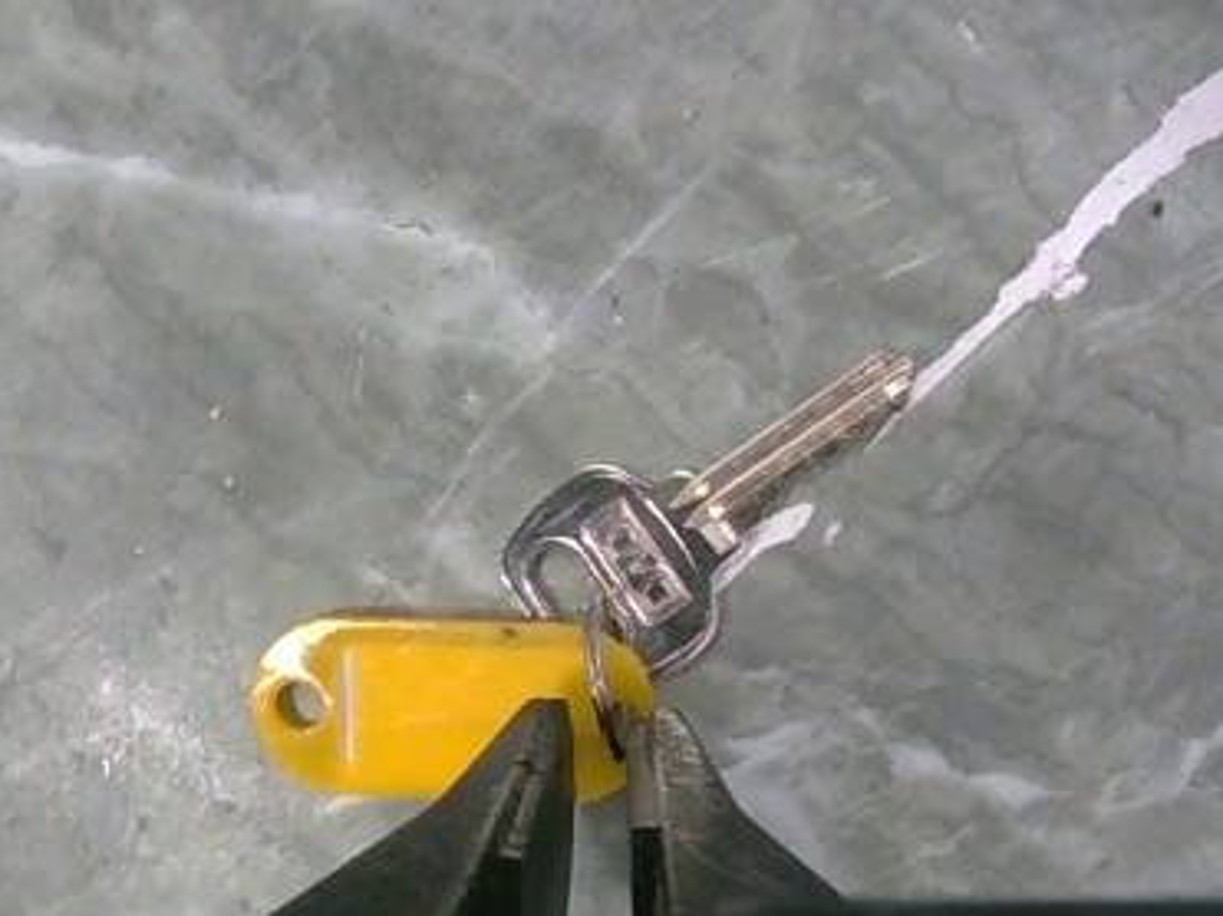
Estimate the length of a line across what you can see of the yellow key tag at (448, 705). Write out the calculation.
True span ≈ 4.2 cm
Endpoints: (251, 703), (594, 708)
Apparent span = √((594 − 251)² + (708 − 703)²) = 343 px
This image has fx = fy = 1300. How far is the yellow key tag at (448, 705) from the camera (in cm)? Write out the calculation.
Distance from the camera = focal length × true span ÷ apparent span = 1300 × 4.2 ÷ 343 = 15.9 cm
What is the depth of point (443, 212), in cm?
15.4
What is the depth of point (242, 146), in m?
0.156
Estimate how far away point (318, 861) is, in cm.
16.0
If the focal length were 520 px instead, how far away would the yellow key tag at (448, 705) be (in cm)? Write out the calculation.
Distance from the camera = focal length × true span ÷ apparent span = 520 × 4.2 ÷ 343 = 6.4 cm
